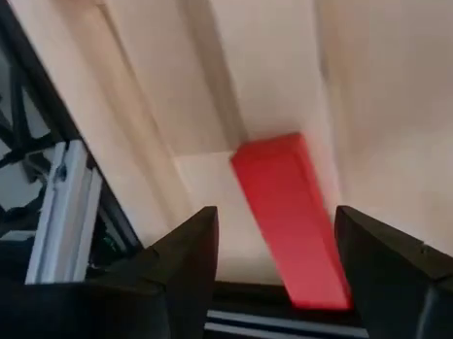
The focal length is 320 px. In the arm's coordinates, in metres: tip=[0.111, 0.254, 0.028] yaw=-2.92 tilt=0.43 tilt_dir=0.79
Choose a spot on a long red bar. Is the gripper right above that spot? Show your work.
Long red bar: pixel (291, 220)
Where the gripper would land: (297, 182)
Gap right in the image ≈ -0.001 m
Gap up in the image ≈ -0.021 m
Image right, in the arm's axes = (cos(yaw), sin(yaw)) = (cos(-2.92), sin(-2.92)) = (-0.976, -0.220)
Image up, in the arm's axes = (-sin(yaw), cos(yaw)) = (0.220, -0.976)
Move = gap right * image right + gap up * image up = -0.001 * (-0.976, -0.220) + (-0.021) * (0.220, -0.976) = (-0.004, 0.021) m
New position = tip + move = (0.111, 0.254) + (-0.004, 0.021) = (0.107, 0.275) m
Length of the move = sqrt((-0.004)^2 + 0.021^2) = 0.021 m
Lined up (within 0.02 m)? 0.021 >= 0.02, so no
